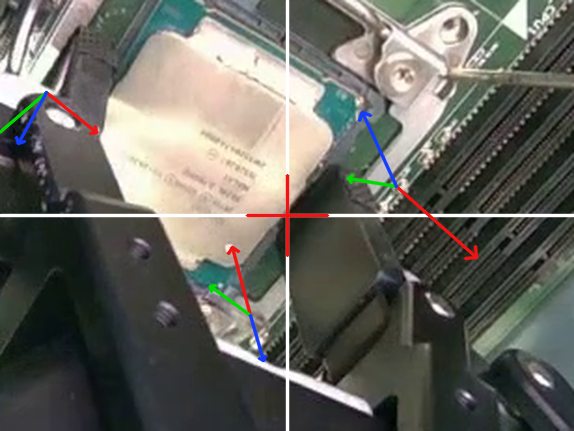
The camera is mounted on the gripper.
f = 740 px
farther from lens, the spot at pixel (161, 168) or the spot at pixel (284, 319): the spot at pixel (284, 319)
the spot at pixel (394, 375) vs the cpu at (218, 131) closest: the spot at pixel (394, 375)
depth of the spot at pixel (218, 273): 16.3 cm
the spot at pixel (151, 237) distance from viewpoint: 9.0 cm
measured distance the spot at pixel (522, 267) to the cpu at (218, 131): 8.1 cm
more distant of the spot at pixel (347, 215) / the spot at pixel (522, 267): the spot at pixel (522, 267)
